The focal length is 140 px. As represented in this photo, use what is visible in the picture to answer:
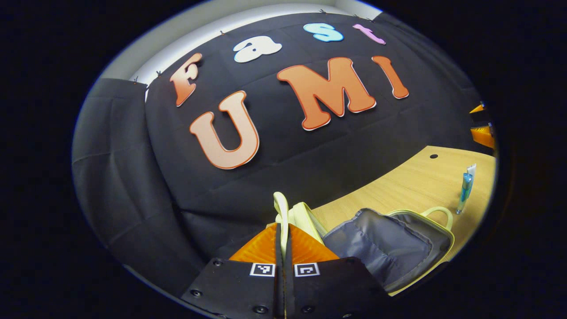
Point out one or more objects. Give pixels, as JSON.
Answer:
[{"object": "bench", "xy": [412, 187]}, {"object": "suitcase", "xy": [398, 248]}]

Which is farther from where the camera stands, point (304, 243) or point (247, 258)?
point (304, 243)

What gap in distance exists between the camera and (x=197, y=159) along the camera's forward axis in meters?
0.612

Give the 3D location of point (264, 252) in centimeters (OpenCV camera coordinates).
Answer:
(-1.3, 7.6, 8.1)

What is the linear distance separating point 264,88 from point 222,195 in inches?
23.84

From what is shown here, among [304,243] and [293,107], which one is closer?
[304,243]

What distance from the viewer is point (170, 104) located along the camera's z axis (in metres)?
0.563

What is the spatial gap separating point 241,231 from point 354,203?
0.625 m

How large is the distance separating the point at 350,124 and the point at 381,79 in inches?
15.33

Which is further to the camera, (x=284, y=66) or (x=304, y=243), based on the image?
(x=284, y=66)

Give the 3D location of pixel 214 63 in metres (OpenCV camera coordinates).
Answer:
(-0.357, -0.568, 0.507)

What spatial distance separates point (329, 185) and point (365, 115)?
419 mm

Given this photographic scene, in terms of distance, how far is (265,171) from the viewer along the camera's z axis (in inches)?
24.21

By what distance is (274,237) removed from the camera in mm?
105

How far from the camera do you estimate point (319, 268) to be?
56 mm

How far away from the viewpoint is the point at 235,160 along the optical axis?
60.1 cm

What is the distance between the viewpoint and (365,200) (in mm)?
565

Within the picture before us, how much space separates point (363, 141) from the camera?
59.0 cm
